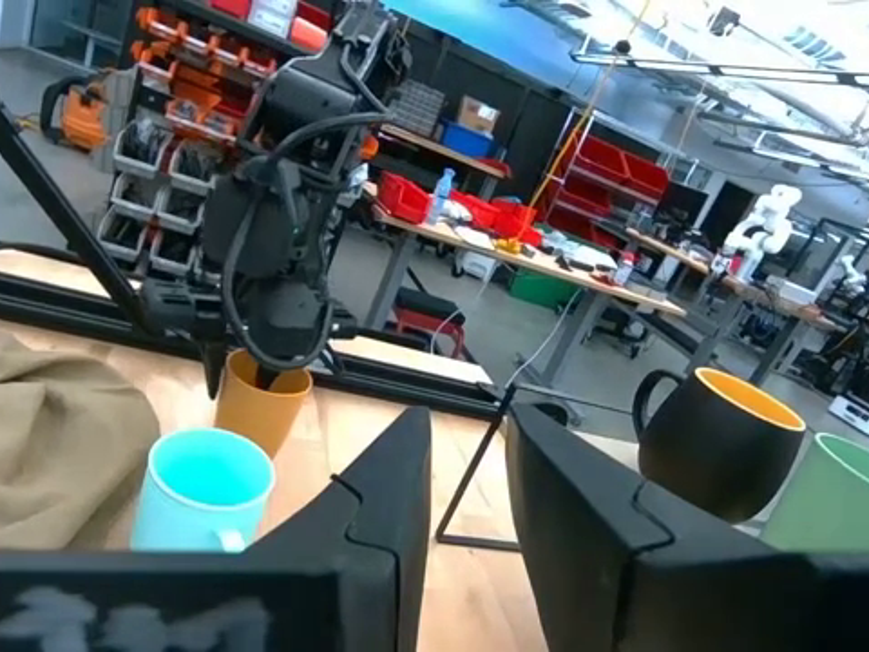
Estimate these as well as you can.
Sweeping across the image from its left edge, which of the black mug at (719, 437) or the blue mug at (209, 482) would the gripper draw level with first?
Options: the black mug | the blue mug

the blue mug

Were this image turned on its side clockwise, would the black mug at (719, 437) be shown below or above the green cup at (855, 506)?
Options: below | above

above

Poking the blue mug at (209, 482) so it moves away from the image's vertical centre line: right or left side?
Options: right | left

right

